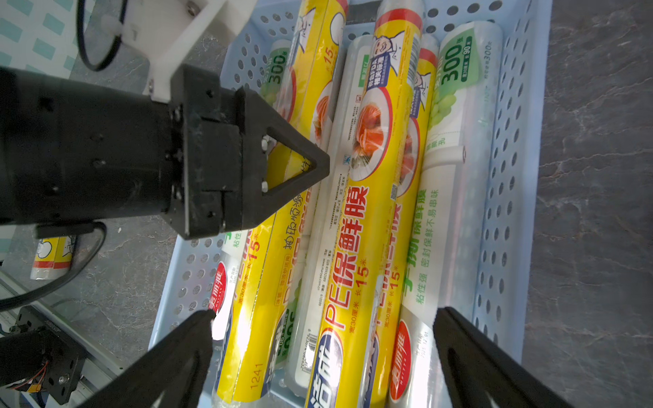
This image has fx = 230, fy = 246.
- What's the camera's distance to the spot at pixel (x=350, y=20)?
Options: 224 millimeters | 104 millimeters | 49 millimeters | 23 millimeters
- 224 millimeters
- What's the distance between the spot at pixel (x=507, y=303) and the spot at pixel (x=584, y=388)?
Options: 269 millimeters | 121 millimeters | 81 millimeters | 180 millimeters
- 121 millimeters
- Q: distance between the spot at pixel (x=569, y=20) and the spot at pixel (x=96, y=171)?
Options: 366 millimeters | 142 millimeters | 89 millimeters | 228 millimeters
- 366 millimeters
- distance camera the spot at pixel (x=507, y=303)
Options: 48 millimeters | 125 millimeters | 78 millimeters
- 125 millimeters
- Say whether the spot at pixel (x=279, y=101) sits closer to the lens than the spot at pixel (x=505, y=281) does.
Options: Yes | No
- No
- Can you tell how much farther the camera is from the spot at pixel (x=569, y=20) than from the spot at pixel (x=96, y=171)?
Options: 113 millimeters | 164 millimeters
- 113 millimeters
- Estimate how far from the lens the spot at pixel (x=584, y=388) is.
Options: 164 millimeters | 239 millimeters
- 164 millimeters
